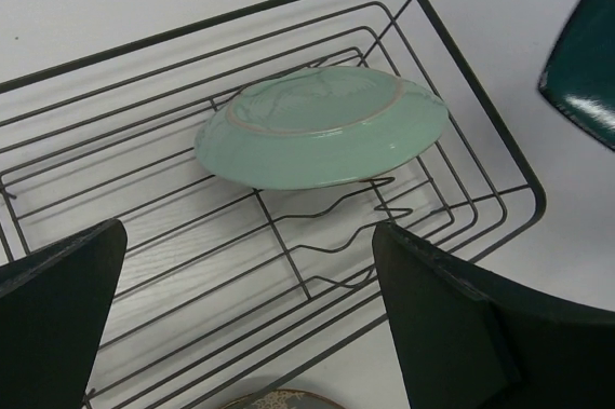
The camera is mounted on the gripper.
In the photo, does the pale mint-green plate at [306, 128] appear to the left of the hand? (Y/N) N.
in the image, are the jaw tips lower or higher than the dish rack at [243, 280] Higher.
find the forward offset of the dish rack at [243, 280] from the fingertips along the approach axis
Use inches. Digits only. 3.5
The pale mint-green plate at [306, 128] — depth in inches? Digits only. 10.8
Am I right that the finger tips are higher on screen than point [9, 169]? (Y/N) N.
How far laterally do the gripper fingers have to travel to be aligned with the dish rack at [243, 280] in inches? 0.6 to the left
